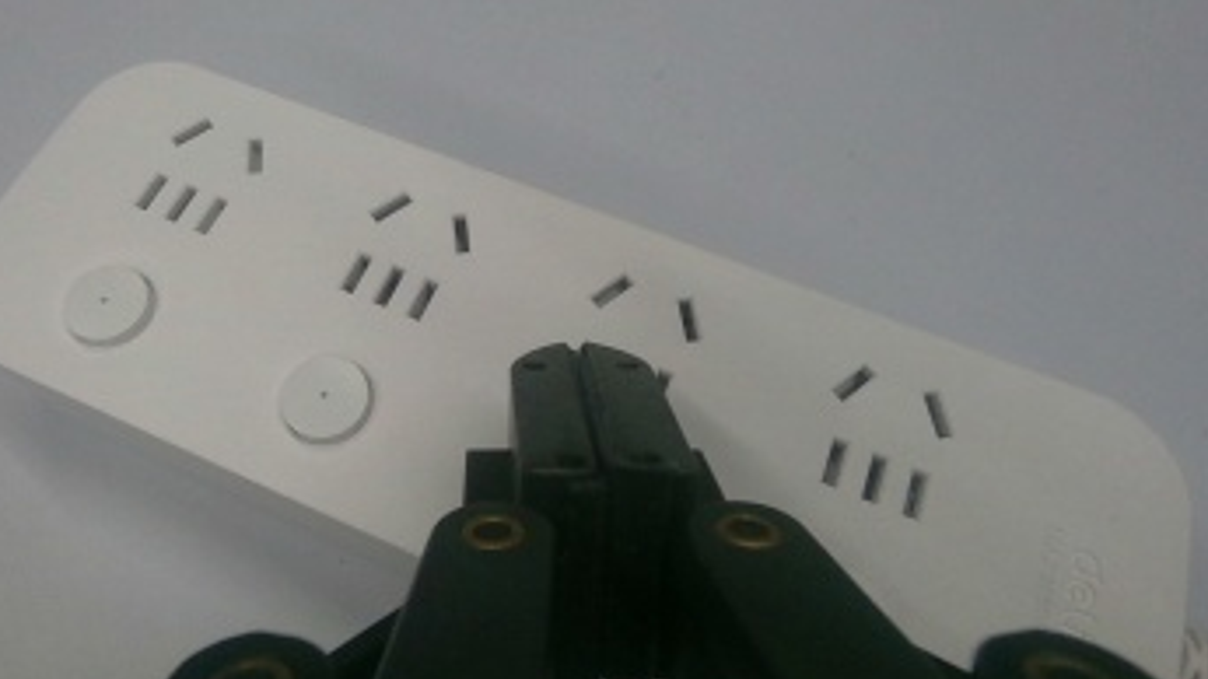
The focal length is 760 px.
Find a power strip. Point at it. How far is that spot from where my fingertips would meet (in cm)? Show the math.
Where the fingertips would meet: pixel (552, 404), depth: about 11.2 cm
Power strip: pixel (264, 281), depth: about 12.9 cm
Ahead = object depth - fingertip depth = 12.9 - 11.2 = 1.7 cm
Right of the fingertips: about -4.7 cm
Down from the fingertips: about -2.0 cm
Straight-line distance = sqrt(ahead^2 + right^2 + down^2) = sqrt(1.7^2 + (-4.7)^2 + (-2.0)^2) = 5.4 cm
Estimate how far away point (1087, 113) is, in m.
0.180
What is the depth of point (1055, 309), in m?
0.162
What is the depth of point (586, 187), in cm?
17.3
